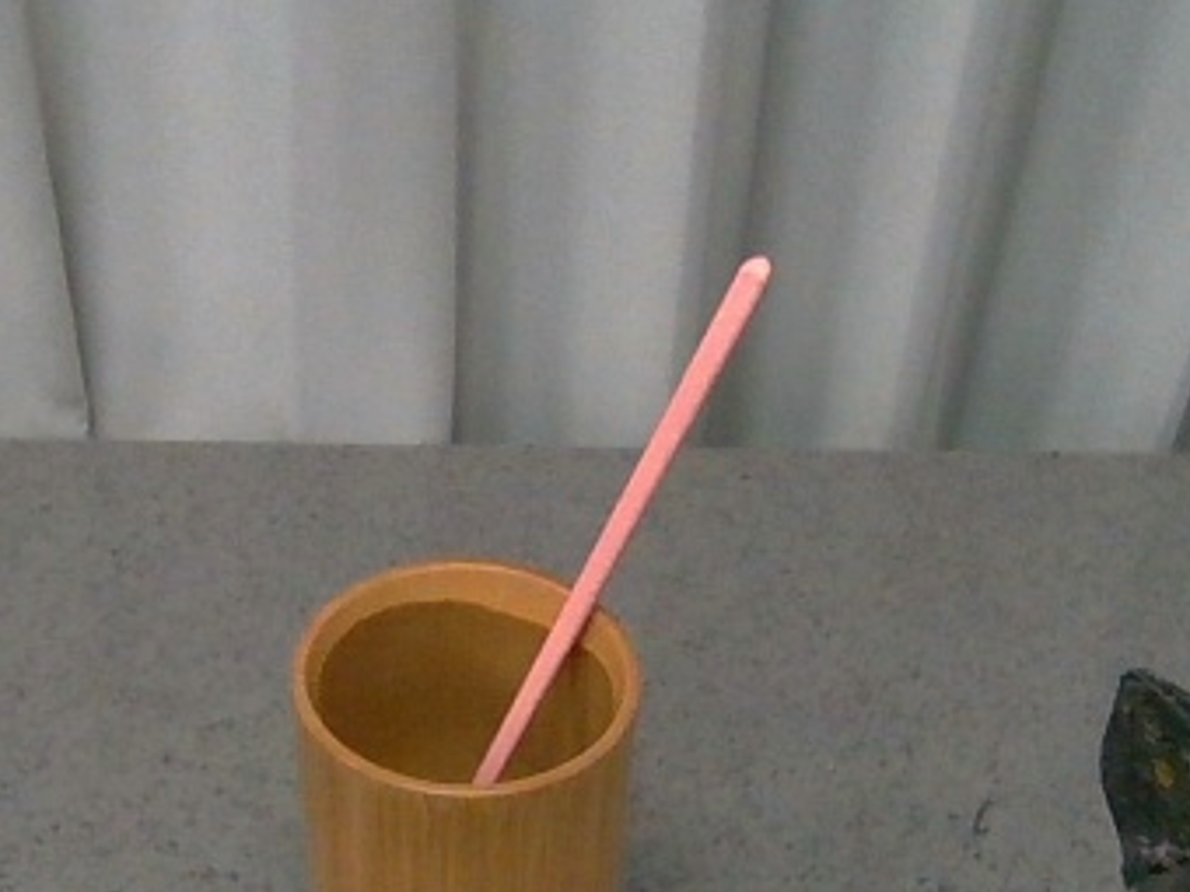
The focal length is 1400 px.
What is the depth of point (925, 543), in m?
0.585
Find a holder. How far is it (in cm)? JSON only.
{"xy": [467, 883], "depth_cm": 31.3}
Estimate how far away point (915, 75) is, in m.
0.587
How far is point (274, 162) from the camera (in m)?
0.580
